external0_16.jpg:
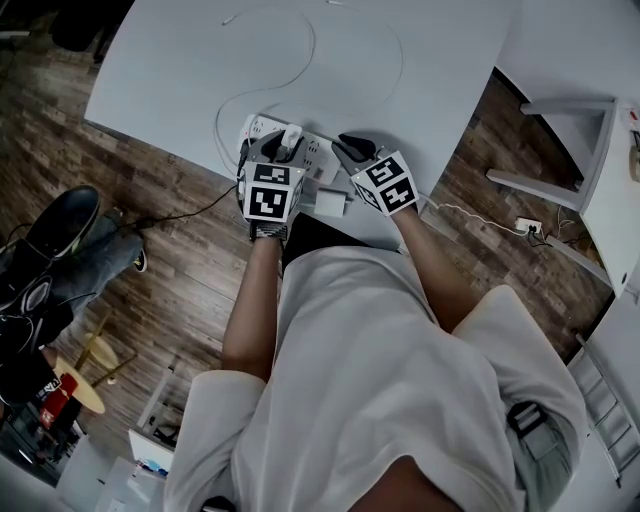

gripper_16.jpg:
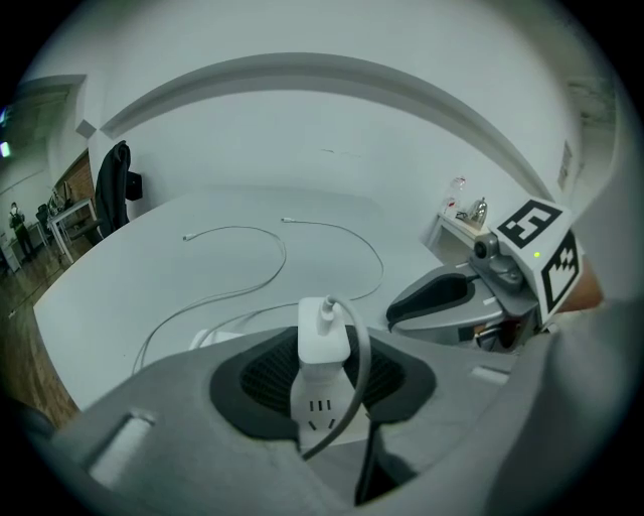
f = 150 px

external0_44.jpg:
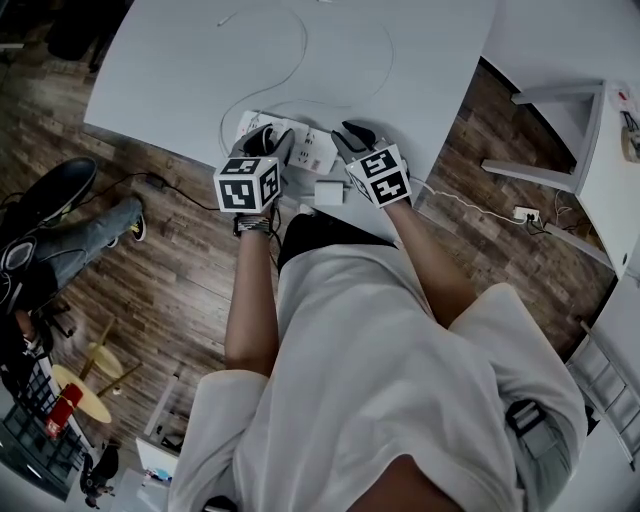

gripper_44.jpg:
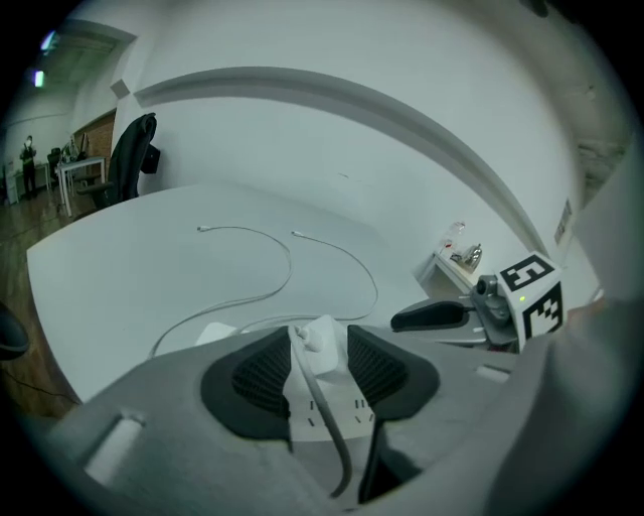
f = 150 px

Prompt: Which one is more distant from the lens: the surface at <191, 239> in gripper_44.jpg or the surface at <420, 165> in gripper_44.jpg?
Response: The surface at <420, 165> in gripper_44.jpg.

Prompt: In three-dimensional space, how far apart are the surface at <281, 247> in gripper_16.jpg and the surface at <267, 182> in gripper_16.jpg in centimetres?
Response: 80.8 centimetres.

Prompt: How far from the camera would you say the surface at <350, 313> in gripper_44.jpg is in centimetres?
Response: 24.8 centimetres.

